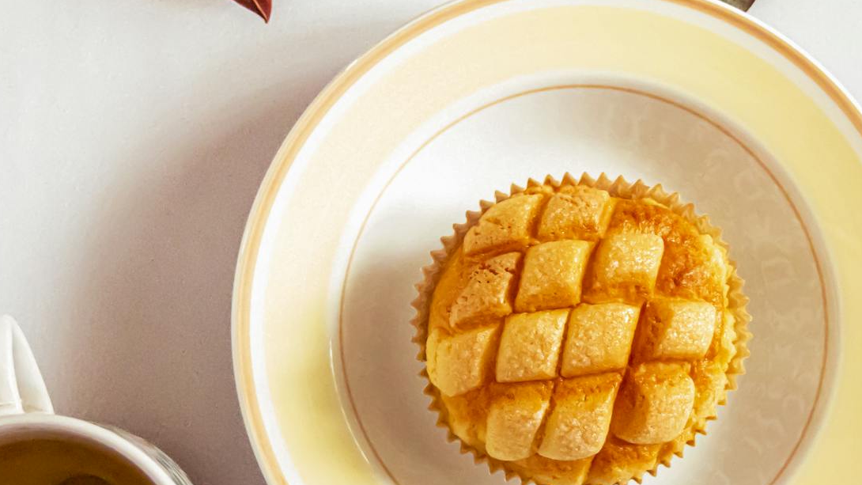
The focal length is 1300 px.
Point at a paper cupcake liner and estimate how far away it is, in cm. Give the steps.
Location: (622, 194)
Opposite edges: (419, 354), (741, 285)
Size in pixels = sqrt((741 - 419)**2 + (354 - 285)**2) = 329 px
Real size ~ 8.7 cm
Distance from the camera = focal length * real size / size in pixels = 1300 * 8.7 / 329 = 34.4 cm
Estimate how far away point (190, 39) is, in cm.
35.5
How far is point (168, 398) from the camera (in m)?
0.35
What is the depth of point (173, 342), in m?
0.35
